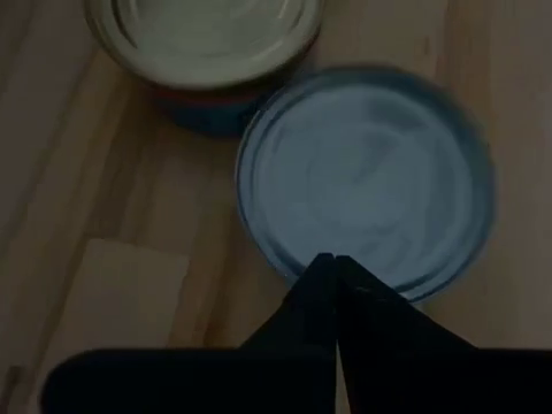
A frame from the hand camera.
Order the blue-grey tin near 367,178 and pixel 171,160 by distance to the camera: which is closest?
the blue-grey tin near 367,178

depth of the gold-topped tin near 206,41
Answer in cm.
approx. 13.6 centimeters

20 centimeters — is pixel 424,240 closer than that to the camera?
yep

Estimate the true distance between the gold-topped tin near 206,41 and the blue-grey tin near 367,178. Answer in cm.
approx. 7.5 centimeters

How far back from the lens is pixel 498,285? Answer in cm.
approx. 14.3 centimeters

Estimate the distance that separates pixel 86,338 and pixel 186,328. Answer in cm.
approx. 3.9 centimeters

